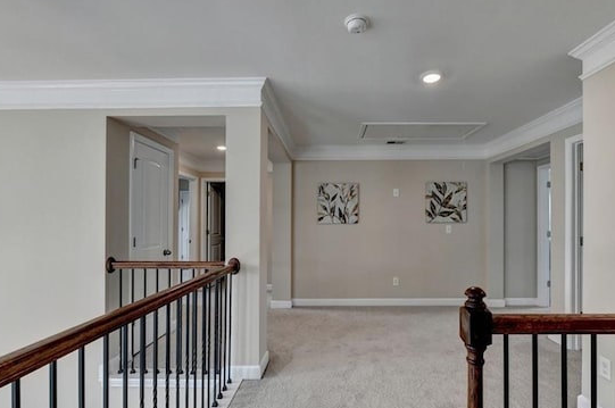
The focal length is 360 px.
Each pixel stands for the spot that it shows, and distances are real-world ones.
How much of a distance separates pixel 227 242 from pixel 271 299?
264cm

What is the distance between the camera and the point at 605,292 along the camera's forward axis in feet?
6.95

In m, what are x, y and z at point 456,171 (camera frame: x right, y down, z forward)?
(2.03, -0.45, 5.08)

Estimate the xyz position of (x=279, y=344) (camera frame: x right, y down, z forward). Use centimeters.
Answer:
(-27, 134, 341)

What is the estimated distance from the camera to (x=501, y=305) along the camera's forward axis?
4.90 meters

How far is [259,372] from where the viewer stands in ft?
8.68

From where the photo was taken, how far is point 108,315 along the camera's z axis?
117 centimetres

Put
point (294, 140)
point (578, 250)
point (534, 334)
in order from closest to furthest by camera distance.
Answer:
point (534, 334) → point (578, 250) → point (294, 140)

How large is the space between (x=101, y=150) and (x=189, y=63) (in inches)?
41.0

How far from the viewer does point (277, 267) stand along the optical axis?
4.98 m

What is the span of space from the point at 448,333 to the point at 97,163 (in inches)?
143

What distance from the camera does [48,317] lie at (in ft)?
8.99

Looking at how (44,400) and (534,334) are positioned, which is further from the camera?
(44,400)

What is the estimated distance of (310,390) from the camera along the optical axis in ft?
8.08

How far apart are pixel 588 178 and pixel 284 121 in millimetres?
2557

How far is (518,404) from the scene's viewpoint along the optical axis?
7.65ft

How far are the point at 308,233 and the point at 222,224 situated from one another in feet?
10.3

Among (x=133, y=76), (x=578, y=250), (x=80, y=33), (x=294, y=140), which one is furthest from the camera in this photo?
(x=294, y=140)

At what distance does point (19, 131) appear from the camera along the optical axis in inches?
110

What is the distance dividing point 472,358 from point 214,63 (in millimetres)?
2220

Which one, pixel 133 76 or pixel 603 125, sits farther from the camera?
pixel 133 76

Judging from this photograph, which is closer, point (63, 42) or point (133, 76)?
point (63, 42)

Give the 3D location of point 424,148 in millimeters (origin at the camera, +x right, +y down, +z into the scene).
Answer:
(1581, -753, 5016)
